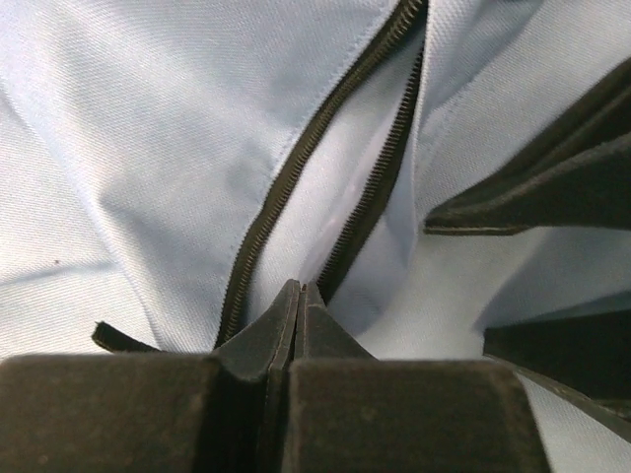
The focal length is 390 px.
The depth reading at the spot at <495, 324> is 0.157 m.
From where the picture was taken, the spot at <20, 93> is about 0.131 m away.
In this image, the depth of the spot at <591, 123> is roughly 0.108 m.
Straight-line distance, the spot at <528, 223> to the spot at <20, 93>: 0.166 m.
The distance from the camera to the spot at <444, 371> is 0.033 m.
